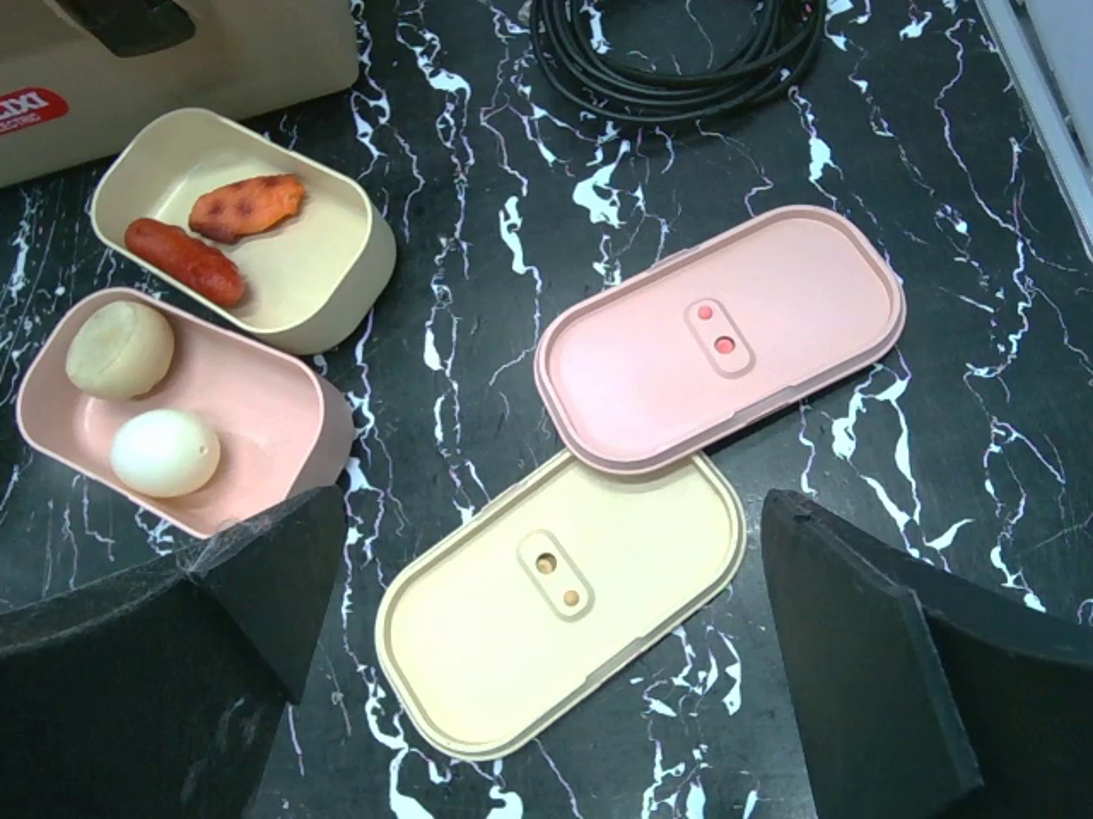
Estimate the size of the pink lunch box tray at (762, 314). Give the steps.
Actual size: about 18.5 cm
Edges: (554, 418), (878, 256)
Size in the image = sqrt((878 - 554)^2 + (418 - 256)^2) = 362 px
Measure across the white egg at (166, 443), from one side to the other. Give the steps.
Actual size: about 4.5 cm
Edges: (166, 410), (166, 497)
Size in the image = 497 - 410 = 87 px
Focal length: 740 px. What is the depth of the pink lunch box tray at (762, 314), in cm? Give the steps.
Depth = focal length * actual size / size in the image = 740 * 18.5 / 362 = 37.8 cm
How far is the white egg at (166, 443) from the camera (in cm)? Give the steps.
Depth = focal length * actual size / size in the image = 740 * 4.5 / 87 = 38.3 cm
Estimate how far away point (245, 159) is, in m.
0.475
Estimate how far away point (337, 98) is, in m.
0.490
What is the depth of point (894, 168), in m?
0.400
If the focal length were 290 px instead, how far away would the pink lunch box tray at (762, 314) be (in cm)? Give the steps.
Depth = focal length * actual size / size in the image = 290 * 18.5 / 362 = 14.8 cm
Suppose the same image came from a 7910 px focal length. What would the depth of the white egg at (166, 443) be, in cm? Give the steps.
Depth = focal length * actual size / size in the image = 7910 * 4.5 / 87 = 409.1 cm
